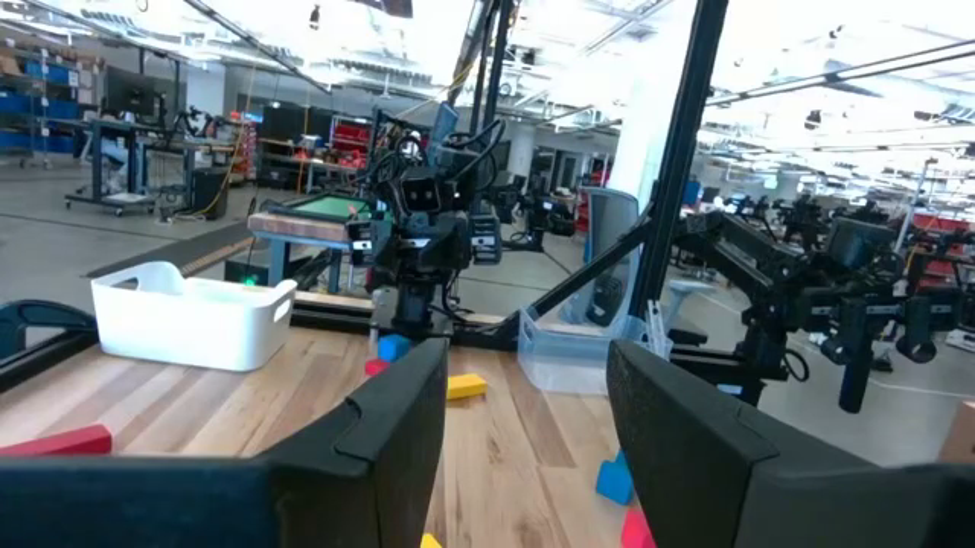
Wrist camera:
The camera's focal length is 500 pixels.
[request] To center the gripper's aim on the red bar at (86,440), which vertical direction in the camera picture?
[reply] Down.
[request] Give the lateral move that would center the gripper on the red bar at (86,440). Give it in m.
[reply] 0.322 meters left.
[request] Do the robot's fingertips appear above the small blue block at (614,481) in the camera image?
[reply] Yes.
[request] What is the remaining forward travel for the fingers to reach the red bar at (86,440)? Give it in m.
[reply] Approx. 0.212 meters.
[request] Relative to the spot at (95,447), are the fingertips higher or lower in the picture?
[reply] Higher.
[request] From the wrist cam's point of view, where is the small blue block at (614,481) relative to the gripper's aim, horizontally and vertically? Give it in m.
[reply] 0.099 meters right, then 0.263 meters down.
